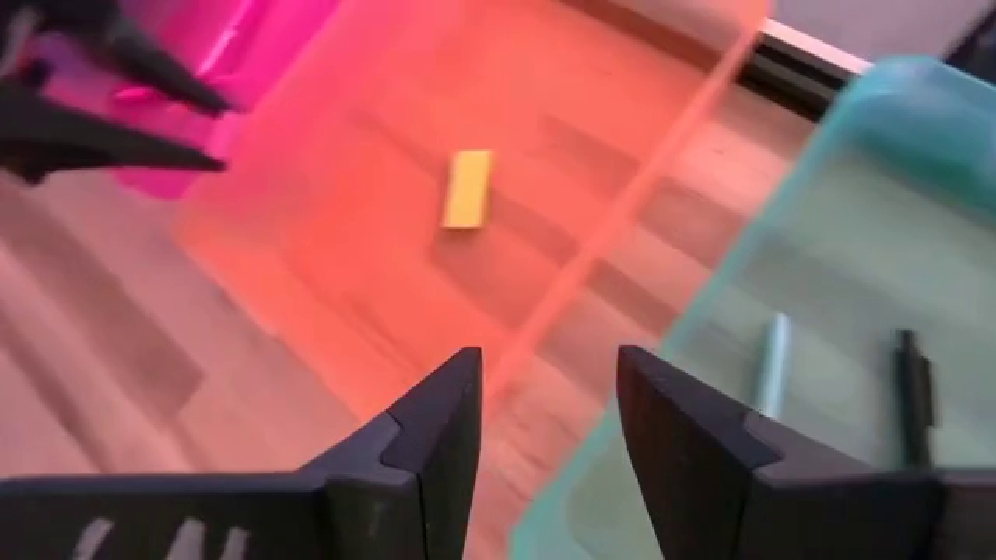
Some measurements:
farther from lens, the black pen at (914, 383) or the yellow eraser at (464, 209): the yellow eraser
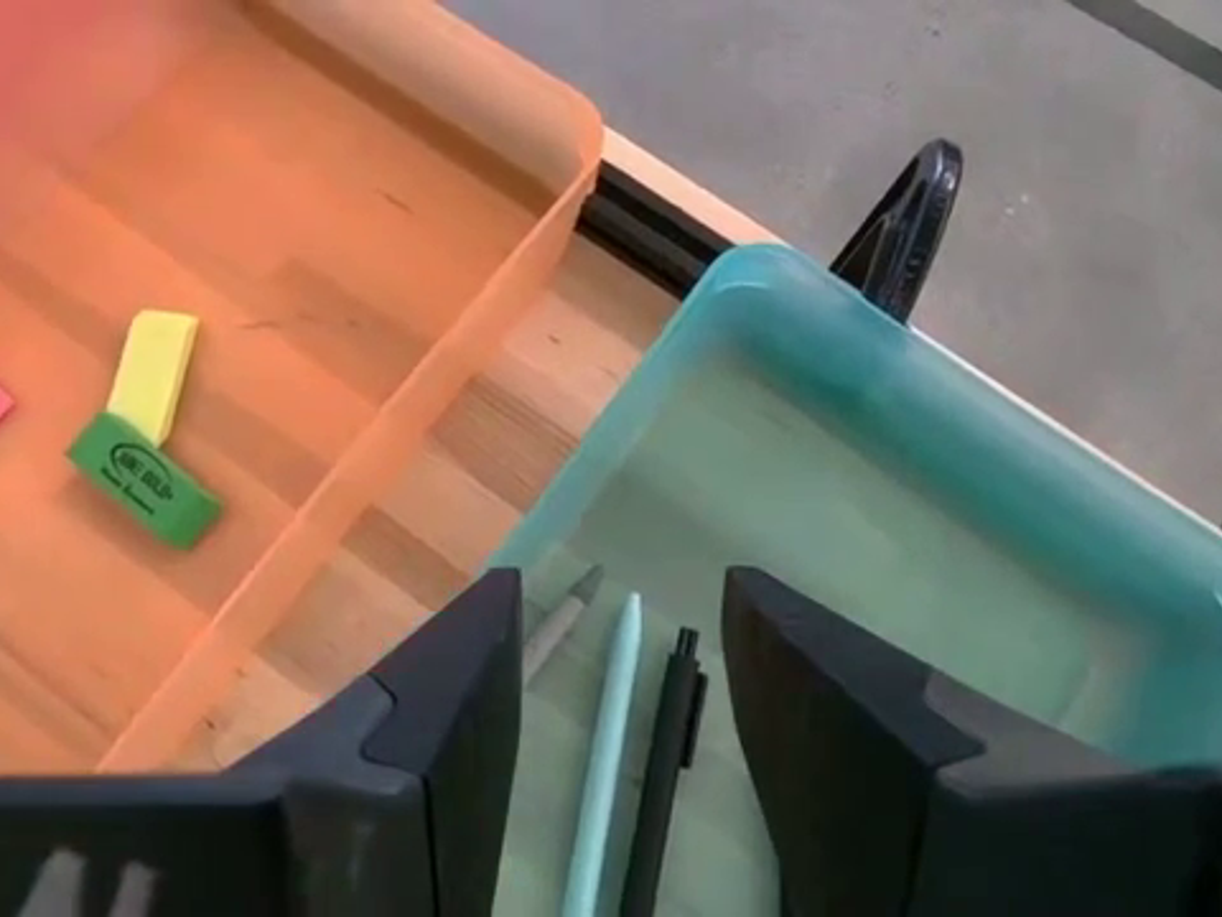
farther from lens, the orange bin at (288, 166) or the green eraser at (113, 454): the orange bin
